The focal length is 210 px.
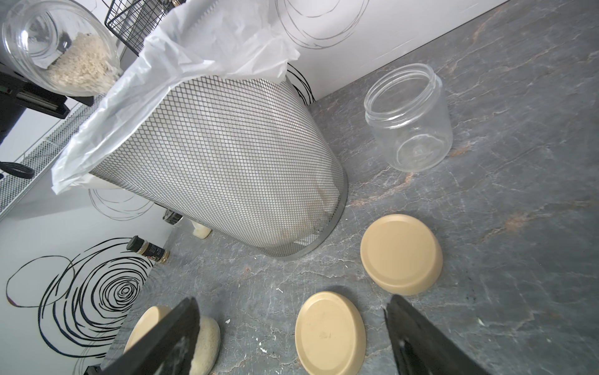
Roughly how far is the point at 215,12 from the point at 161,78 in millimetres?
67

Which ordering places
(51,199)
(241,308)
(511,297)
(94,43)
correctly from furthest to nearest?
(51,199) > (241,308) > (94,43) > (511,297)

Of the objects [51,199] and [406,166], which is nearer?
[406,166]

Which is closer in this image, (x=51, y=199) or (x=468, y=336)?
(x=468, y=336)

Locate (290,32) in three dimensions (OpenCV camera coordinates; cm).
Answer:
(-0.6, -34.4, 50.3)

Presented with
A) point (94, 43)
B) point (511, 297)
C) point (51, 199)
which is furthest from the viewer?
point (51, 199)

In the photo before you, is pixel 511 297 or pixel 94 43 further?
pixel 94 43

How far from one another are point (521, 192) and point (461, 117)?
125 mm

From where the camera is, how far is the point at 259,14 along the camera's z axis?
197 millimetres

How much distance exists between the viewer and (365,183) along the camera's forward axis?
333mm

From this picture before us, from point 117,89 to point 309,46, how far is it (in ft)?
1.574

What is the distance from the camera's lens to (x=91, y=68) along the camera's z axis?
0.220m

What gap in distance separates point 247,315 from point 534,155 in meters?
0.416

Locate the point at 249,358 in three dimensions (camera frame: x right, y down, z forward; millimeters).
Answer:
(-63, 230, 300)

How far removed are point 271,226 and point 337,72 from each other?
0.440 meters

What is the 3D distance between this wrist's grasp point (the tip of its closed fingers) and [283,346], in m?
0.236

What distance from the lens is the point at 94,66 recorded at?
0.220 meters

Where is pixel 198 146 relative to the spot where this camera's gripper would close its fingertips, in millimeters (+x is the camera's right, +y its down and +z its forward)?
(-87, -85, 96)

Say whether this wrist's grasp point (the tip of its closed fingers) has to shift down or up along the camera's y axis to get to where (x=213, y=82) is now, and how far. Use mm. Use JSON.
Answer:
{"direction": "up", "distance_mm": 132}

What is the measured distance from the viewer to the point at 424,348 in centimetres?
7.0

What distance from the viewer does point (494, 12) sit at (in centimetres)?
34.7

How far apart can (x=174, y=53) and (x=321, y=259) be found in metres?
0.280

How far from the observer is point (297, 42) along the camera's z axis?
514mm

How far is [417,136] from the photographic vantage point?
23.9 cm

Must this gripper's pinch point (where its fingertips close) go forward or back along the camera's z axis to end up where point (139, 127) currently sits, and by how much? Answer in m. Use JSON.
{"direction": "forward", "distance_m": 0.069}

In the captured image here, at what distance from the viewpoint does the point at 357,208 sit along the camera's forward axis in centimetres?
31.8

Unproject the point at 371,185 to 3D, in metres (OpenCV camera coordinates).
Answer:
(0.120, -0.001, 0.324)
